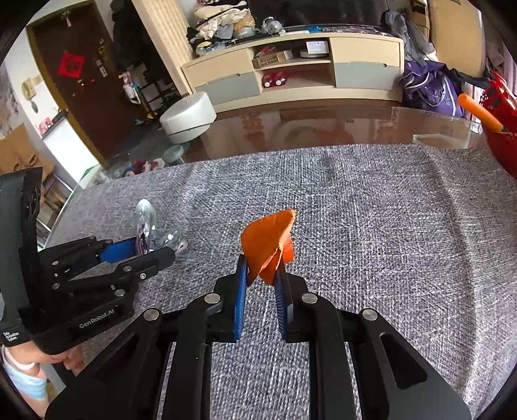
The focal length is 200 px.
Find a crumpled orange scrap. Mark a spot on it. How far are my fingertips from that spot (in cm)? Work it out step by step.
Where the fingertips would meet: pixel (259, 267), depth: about 12.9 cm
Crumpled orange scrap: pixel (268, 245), depth: about 10.9 cm
Ahead = object depth - fingertip depth = 10.9 - 12.9 = -2.0 cm
Right of the fingertips: about 0.4 cm
Down from the fingertips: about -1.8 cm
Total distance = sqrt(ahead^2 + right^2 + down^2) = sqrt((-2.0)^2 + 0.4^2 + (-1.8)^2) = 2.7 cm
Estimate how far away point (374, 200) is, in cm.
16.1
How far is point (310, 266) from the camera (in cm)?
14.5
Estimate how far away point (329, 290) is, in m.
0.13
